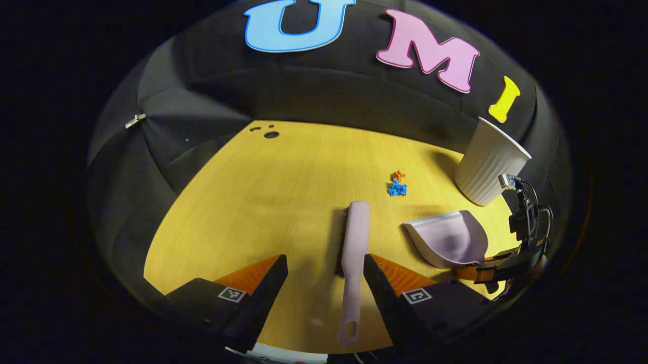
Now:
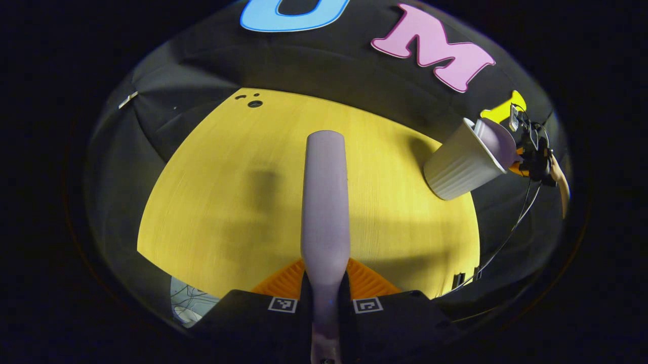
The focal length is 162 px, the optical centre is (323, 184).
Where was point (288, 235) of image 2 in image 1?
hidden
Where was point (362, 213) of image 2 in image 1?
hidden
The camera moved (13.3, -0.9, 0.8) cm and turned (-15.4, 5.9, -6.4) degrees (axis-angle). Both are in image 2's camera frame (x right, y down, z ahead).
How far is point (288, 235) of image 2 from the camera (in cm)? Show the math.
Match in image 1: hidden, so can't triangulate
Depth by eye ≈ 29.3 cm
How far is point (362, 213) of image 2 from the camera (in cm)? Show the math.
Match in image 1: hidden, so can't triangulate
Depth by eye ≈ 35.5 cm
